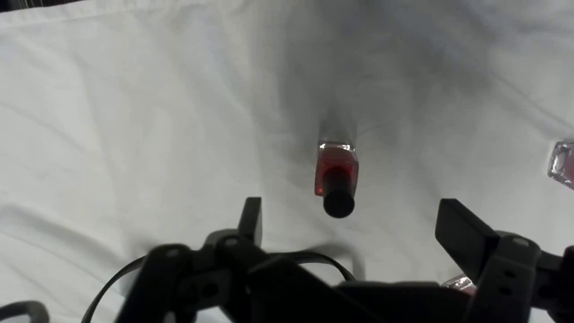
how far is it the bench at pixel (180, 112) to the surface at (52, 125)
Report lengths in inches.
4.3 inches
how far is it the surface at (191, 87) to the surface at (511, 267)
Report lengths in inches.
8.7 inches
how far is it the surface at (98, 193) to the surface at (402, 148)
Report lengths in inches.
10.0 inches
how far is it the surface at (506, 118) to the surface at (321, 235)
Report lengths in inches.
6.3 inches
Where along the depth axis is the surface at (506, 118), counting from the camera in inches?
9.0 inches
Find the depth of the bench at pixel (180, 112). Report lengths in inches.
10.0 inches
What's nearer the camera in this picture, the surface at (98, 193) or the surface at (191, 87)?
the surface at (191, 87)
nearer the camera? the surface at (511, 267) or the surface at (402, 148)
the surface at (511, 267)
